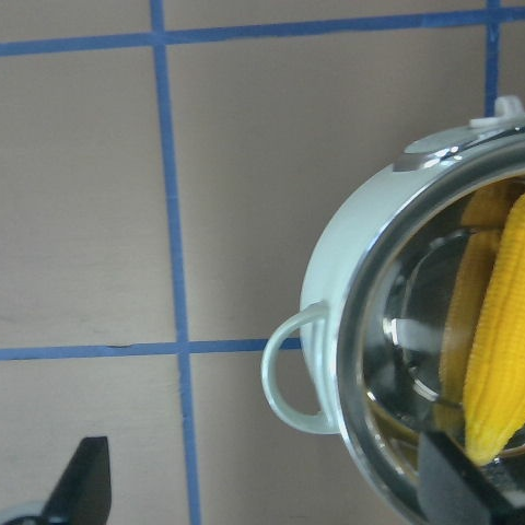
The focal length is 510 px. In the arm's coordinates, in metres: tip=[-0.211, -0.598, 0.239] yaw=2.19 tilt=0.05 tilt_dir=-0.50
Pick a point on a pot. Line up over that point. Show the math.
Pot: at (382, 272)
Spot straight below the gripper: (250, 299)
Error right in the picture: about 0.069 m
Error up in the picture: about 0.037 m
Picture right, in the arm's axes = (cos(yaw), sin(yaw)) = (cos(2.19), sin(2.19)) = (-0.580, 0.814)
Picture up, in the arm's axes = (-sin(yaw), cos(yaw)) = (-0.814, -0.580)
Move = error right * picture right + error up * picture up = 0.069 * (-0.580, 0.814) + 0.037 * (-0.814, -0.580) = (-0.070, 0.035) m
Goal = tip + move = (-0.211, -0.598) + (-0.070, 0.035) = (-0.281, -0.563) m
Length of the move = sqrt((-0.070)^2 + 0.035^2) = 0.078 m
Lined up already (within 0.02 m)? 0.078 >= 0.02, so no
